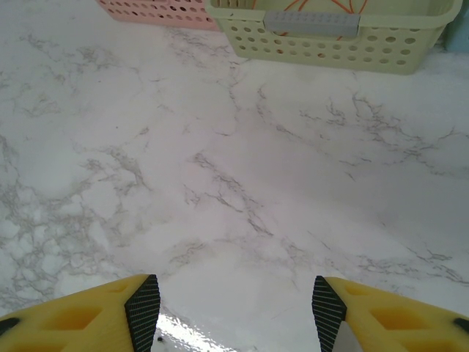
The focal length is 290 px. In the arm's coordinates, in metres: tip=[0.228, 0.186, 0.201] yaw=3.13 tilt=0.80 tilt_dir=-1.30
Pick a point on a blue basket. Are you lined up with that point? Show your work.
Blue basket: at (458, 28)
Where the gripper would land, going straight down: (293, 276)
Offset right in the picture ≈ 0.156 m
Offset up in the picture ≈ 0.205 m
Picture right, in the arm's axes = (cos(yaw), sin(yaw)) = (cos(3.13), sin(3.13)) = (-1.000, 0.012)
Picture up, in the arm's axes = (-sin(yaw), cos(yaw)) = (-0.012, -1.000)
Move = offset right × picture right + offset up × picture up = 0.156 × (-1.000, 0.012) + 0.205 × (-0.012, -1.000) = (-0.158, -0.203) m
Target = tip + move = (0.228, 0.186) + (-0.158, -0.203) = (0.070, -0.017) m
Length of the move = √((-0.158)² + (-0.203)²) = 0.257 m
Lined up (within 0.02 m)? 0.257 ≥ 0.02, so no
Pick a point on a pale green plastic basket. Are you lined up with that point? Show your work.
Pale green plastic basket: at (398, 29)
Where the gripper would land, going straight down: (293, 276)
Offset right in the picture ≈ 0.100 m
Offset up in the picture ≈ 0.187 m
Picture right, in the arm's axes = (cos(yaw), sin(yaw)) = (cos(3.13), sin(3.13)) = (-1.000, 0.012)
Picture up, in the arm's axes = (-sin(yaw), cos(yaw)) = (-0.012, -1.000)
Move = offset right × picture right + offset up × picture up = 0.100 × (-1.000, 0.012) + 0.187 × (-0.012, -1.000) = (-0.102, -0.186) m
Target = tip + move = (0.228, 0.186) + (-0.102, -0.186) = (0.126, 0.000) m
Length of the move = √((-0.102)² + (-0.186)²) = 0.212 m
Lined up (within 0.02 m)? 0.212 ≥ 0.02, so no
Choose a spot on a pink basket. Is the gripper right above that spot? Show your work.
Pink basket: at (187, 14)
Where the gripper would land, going straight down: (293, 276)
Offset right in the picture ≈ -0.103 m
Offset up in the picture ≈ 0.296 m
Picture right, in the arm's axes = (cos(yaw), sin(yaw)) = (cos(3.13), sin(3.13)) = (-1.000, 0.012)
Picture up, in the arm's axes = (-sin(yaw), cos(yaw)) = (-0.012, -1.000)
Move = offset right × picture right + offset up × picture up = -0.103 × (-1.000, 0.012) + 0.296 × (-0.012, -1.000) = (0.099, -0.297) m
Target = tip + move = (0.228, 0.186) + (0.099, -0.297) = (0.327, -0.111) m
Length of the move = √(0.099² + (-0.297)²) = 0.313 m
Lined up (within 0.02 m)? 0.313 ≥ 0.02, so no
